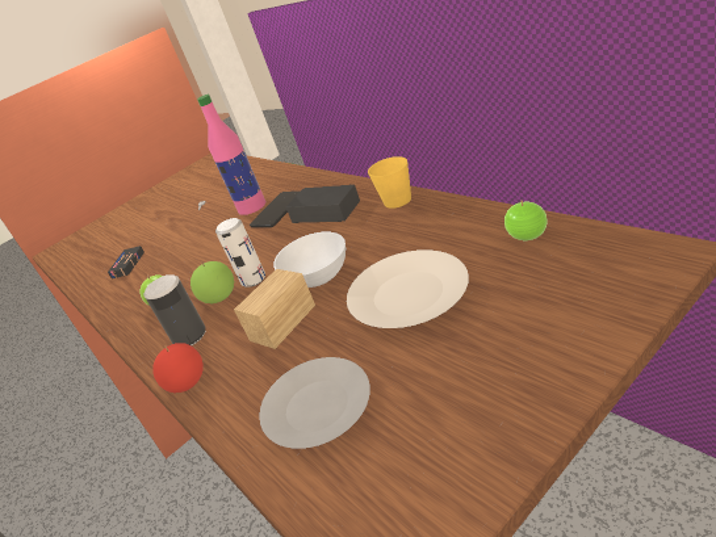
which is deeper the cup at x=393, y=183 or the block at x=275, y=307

The cup

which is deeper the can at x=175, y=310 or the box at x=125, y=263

The box

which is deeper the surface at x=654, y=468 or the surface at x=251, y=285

The surface at x=654, y=468

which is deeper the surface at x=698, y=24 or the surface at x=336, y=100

The surface at x=336, y=100

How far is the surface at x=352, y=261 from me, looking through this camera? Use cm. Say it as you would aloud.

One hundred eight centimetres

